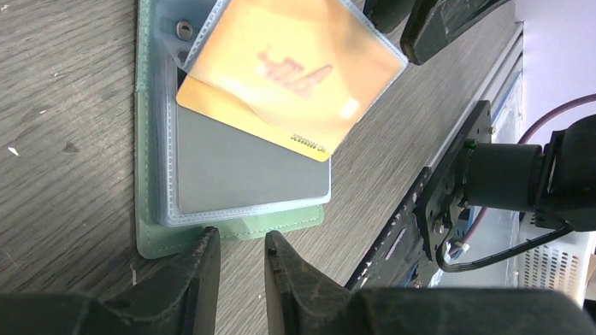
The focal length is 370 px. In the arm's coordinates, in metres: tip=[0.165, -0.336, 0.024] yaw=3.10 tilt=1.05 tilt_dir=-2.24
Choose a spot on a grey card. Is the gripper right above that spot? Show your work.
Grey card: pixel (243, 173)
Going straight down, the gripper lands at: (230, 234)
Gap right in the picture ≈ -0.002 m
Gap up in the picture ≈ 0.026 m
Picture right, in the arm's axes = (cos(yaw), sin(yaw)) = (cos(3.10), sin(3.10)) = (-0.999, 0.042)
Picture up, in the arm's axes = (-sin(yaw), cos(yaw)) = (-0.042, -0.999)
Move = gap right × picture right + gap up × picture up = -0.002 × (-0.999, 0.042) + 0.026 × (-0.042, -0.999) = (0.001, -0.026) m
Goal = tip + move = (0.165, -0.336) + (0.001, -0.026) = (0.166, -0.362) m
Distance to move = √(0.001² + (-0.026)²) = 0.026 m
Lined up (within 0.02 m)? 0.026 ≥ 0.02, so no
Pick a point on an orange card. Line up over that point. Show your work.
Orange card: pixel (253, 120)
Going straight down, the gripper lands at: (230, 234)
Gap right in the picture ≈ -0.002 m
Gap up in the picture ≈ 0.046 m
Picture right, in the arm's axes = (cos(yaw), sin(yaw)) = (cos(3.10), sin(3.10)) = (-0.999, 0.042)
Picture up, in the arm's axes = (-sin(yaw), cos(yaw)) = (-0.042, -0.999)
Move = gap right × picture right + gap up × picture up = -0.002 × (-0.999, 0.042) + 0.046 × (-0.042, -0.999) = (0.000, -0.046) m
Goal = tip + move = (0.165, -0.336) + (0.000, -0.046) = (0.165, -0.382) m
Distance to move = √(0.000² + (-0.046)²) = 0.046 m
Lined up before the move (within 0.02 m)? 0.046 ≥ 0.02, so no
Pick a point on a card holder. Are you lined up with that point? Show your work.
Card holder: pixel (148, 138)
Going straight down, the gripper lands at: (230, 234)
Gap right in the picture ≈ -0.037 m
Gap up in the picture ≈ 0.039 m
Picture right, in the arm's axes = (cos(yaw), sin(yaw)) = (cos(3.10), sin(3.10)) = (-0.999, 0.042)
Picture up, in the arm's axes = (-sin(yaw), cos(yaw)) = (-0.042, -0.999)
Move = gap right × picture right + gap up × picture up = -0.037 × (-0.999, 0.042) + 0.039 × (-0.042, -0.999) = (0.035, -0.041) m
Goal = tip + move = (0.165, -0.336) + (0.035, -0.041) = (0.200, -0.377) m
Distance to move = √(0.035² + (-0.041)²) = 0.054 m
Lined up (within 0.02 m)? 0.054 ≥ 0.02, so no
